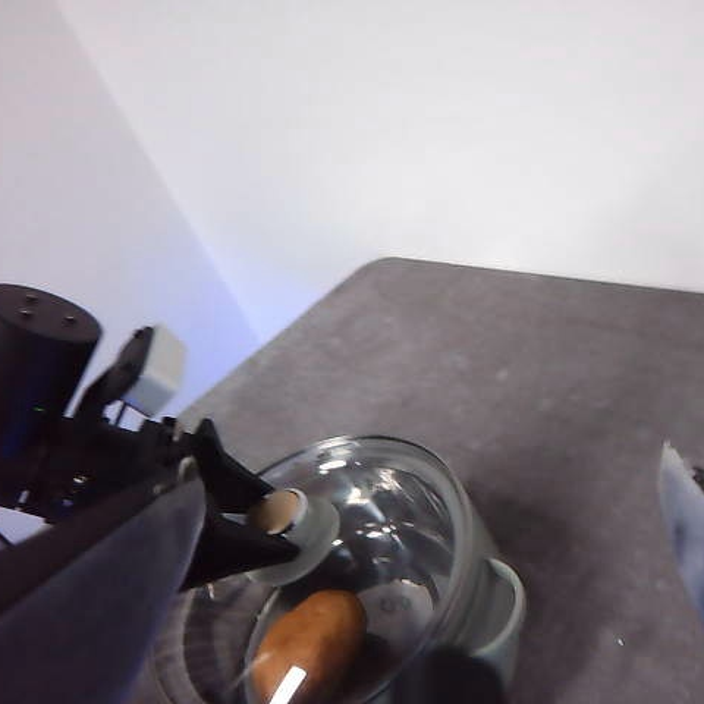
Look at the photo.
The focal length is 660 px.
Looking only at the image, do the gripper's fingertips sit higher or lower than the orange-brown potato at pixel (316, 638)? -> Higher.
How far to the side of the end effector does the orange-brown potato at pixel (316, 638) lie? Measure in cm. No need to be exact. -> 8 centimetres to the left.
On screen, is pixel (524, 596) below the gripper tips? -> Yes.
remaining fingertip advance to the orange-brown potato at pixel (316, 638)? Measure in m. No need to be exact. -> 0.24 metres.
